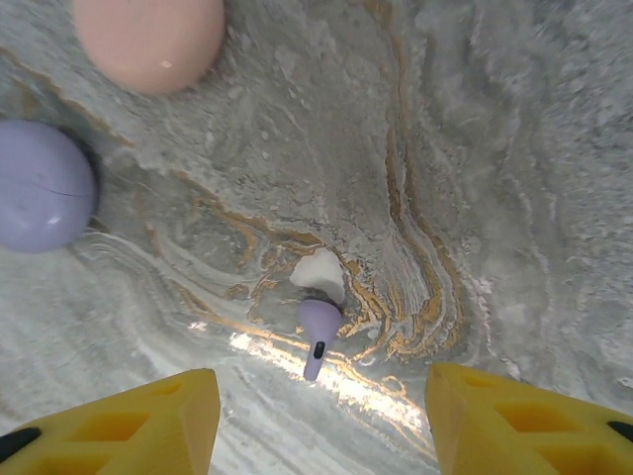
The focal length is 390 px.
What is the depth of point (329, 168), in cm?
13.6
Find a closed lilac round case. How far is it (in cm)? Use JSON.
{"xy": [40, 188], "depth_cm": 13.4}
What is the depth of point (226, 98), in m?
0.14
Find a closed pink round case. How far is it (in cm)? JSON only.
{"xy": [148, 41], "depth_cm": 11.8}
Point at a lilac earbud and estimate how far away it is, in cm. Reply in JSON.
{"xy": [317, 324], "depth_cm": 13.4}
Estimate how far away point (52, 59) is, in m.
0.15
